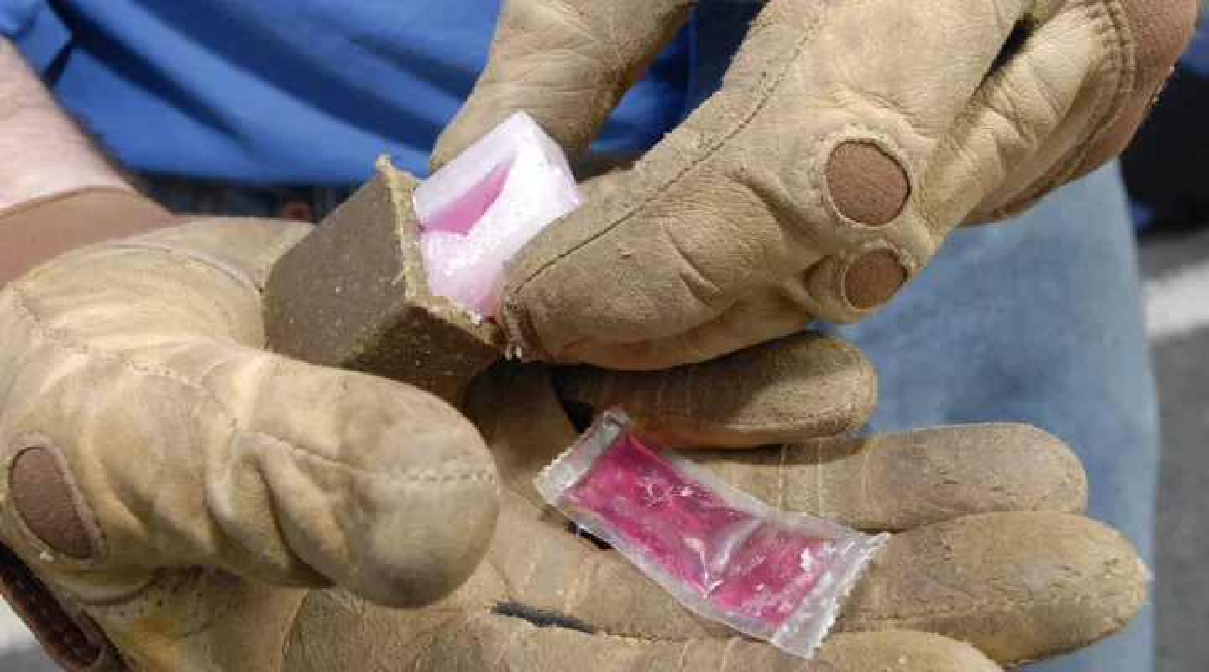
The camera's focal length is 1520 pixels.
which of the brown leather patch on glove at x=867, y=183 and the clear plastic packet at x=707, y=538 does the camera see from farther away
clear plastic packet
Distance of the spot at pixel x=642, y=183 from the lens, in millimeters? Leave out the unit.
314
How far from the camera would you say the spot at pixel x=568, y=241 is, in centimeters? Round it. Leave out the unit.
32
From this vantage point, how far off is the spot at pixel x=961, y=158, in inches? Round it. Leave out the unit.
13
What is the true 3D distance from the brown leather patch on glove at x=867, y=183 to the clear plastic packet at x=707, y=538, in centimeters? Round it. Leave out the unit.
9
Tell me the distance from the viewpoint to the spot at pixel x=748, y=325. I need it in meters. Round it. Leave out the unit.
0.33
